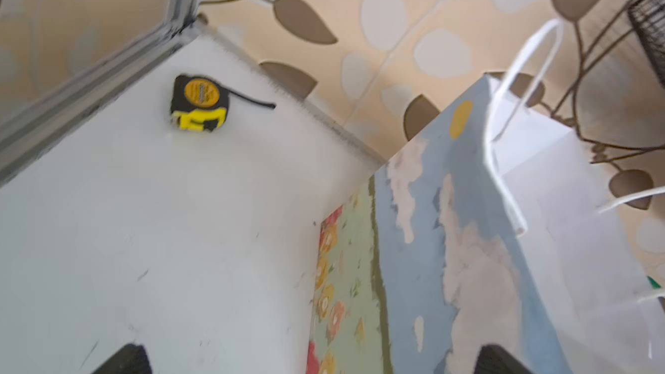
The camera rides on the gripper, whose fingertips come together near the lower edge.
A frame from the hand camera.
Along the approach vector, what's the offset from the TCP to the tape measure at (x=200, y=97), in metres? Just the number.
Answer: 0.349
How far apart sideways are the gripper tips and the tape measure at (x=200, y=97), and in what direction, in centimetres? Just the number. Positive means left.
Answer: 14.1
